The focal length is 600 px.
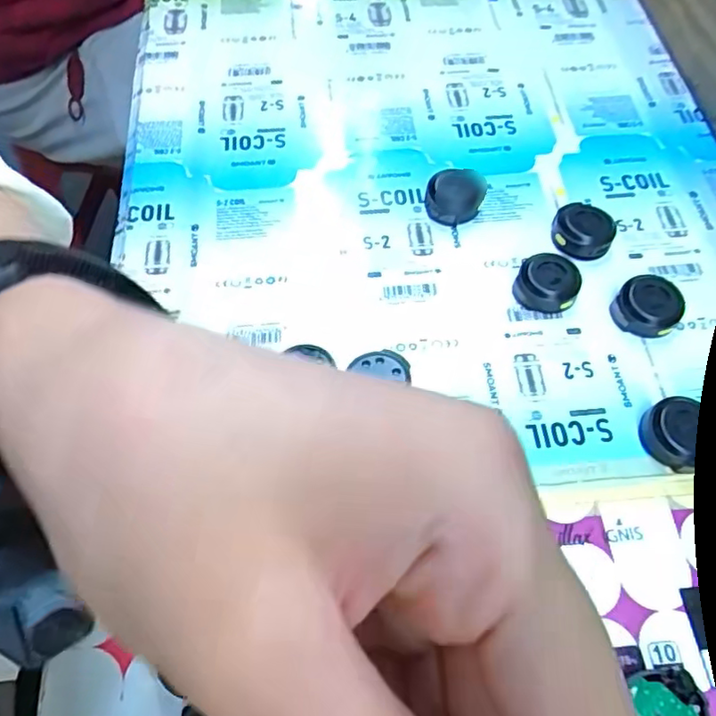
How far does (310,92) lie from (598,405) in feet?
0.82

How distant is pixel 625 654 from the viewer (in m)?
0.22

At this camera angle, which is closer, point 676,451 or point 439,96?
point 676,451

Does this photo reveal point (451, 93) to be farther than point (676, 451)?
Yes

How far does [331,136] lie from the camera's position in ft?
1.15

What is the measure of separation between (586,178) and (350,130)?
137 mm

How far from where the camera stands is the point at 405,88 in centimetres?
37.4

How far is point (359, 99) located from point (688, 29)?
212 millimetres

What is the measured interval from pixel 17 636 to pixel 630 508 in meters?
0.22

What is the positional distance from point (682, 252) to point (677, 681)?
20.6 centimetres

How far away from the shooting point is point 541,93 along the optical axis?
14.57 inches

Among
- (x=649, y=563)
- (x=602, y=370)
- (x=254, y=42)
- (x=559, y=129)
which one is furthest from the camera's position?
(x=254, y=42)

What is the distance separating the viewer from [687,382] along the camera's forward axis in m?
0.28

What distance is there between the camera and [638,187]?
1.099 feet

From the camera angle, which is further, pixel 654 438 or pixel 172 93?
pixel 172 93

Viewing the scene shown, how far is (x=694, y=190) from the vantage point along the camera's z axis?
0.34m

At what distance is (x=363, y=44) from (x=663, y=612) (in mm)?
364

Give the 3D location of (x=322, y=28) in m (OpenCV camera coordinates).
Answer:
(-0.023, -0.219, 0.399)

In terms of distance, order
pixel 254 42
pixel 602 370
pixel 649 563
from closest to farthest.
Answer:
pixel 649 563 → pixel 602 370 → pixel 254 42

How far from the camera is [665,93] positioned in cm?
37.2

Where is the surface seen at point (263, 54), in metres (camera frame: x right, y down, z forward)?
(-0.061, -0.196, 0.388)

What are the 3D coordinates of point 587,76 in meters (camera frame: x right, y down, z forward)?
(0.146, -0.179, 0.381)

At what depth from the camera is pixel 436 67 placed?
380mm
